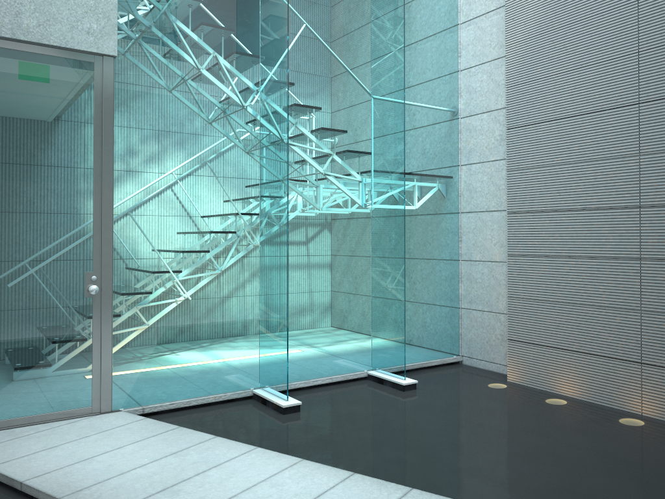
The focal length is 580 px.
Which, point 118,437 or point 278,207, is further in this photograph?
point 278,207

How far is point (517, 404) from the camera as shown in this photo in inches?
144

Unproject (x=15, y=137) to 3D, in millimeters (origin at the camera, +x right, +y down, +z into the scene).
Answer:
(-1683, -489, 3054)

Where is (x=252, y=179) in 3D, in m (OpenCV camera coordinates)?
(-0.53, -0.34, 3.82)

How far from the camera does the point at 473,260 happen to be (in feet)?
15.7

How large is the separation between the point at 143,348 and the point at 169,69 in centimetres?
169

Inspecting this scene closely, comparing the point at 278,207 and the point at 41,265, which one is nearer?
the point at 41,265

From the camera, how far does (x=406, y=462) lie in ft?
8.88

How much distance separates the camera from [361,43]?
4.34 m

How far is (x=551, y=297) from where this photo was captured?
3953 millimetres

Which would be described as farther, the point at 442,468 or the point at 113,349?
the point at 113,349

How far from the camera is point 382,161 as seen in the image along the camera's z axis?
14.0 feet

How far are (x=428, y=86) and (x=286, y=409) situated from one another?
2.79 metres

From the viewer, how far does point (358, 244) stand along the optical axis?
4295 millimetres

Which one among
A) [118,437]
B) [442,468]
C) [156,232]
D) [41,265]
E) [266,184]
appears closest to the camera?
[442,468]

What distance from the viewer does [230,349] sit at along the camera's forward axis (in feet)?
12.2

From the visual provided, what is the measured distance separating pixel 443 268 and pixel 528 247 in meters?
0.84

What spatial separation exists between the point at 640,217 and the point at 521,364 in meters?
1.35

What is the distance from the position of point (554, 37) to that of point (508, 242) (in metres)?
1.46

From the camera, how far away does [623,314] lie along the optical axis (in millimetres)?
3528

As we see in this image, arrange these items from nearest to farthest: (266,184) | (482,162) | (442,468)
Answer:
(442,468) < (266,184) < (482,162)

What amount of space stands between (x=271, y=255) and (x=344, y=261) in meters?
0.72

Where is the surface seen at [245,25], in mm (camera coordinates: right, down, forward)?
(-577, -1351, 3804)
